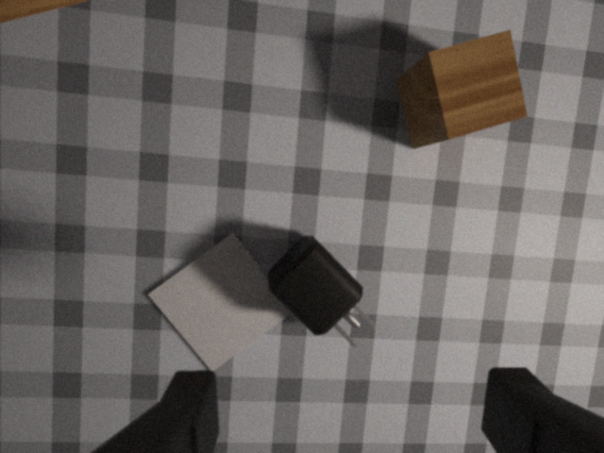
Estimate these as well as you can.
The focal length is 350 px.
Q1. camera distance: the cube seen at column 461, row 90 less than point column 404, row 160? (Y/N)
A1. Y.

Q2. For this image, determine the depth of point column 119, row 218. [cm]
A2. 16.7 cm from the camera.

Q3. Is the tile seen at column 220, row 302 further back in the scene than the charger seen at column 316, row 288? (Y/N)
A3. Y.

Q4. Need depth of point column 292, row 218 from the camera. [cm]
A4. Looks like 17.6 cm.

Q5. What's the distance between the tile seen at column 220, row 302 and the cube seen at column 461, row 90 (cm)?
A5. They're about 14.4 cm apart.

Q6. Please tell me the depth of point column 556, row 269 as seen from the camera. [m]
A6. Estimated at 0.194 m.

